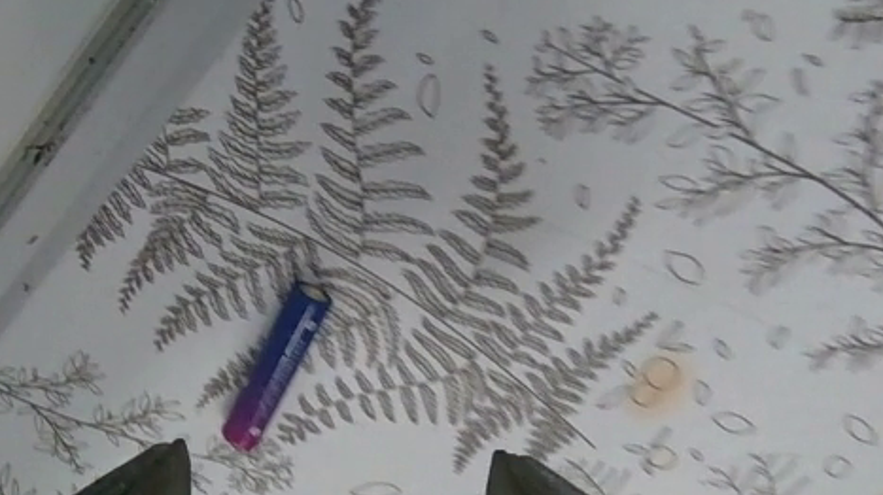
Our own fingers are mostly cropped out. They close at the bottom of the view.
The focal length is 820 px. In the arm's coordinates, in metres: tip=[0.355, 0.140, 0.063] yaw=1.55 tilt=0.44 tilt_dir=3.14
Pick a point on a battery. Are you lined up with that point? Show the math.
Battery: pixel (303, 310)
Going straight down, the gripper lands at: (336, 362)
Gap right in the picture ≈ -0.007 m
Gap up in the picture ≈ 0.016 m
Picture right, in the arm's axes = (cos(yaw), sin(yaw)) = (cos(1.55), sin(1.55)) = (0.021, 1.000)
Picture up, in the arm's axes = (-sin(yaw), cos(yaw)) = (-1.000, 0.021)
Move = gap right * picture right + gap up * picture up = -0.007 * (0.021, 1.000) + 0.016 * (-1.000, 0.021) = (-0.016, -0.007) m
Target = tip + move = (0.355, 0.140) + (-0.016, -0.007) = (0.339, 0.133) m
Length of the move = sqrt((-0.016)^2 + (-0.007)^2) = 0.017 m
Lined up (within 0.02 m)? 0.017 < 0.02, so yes
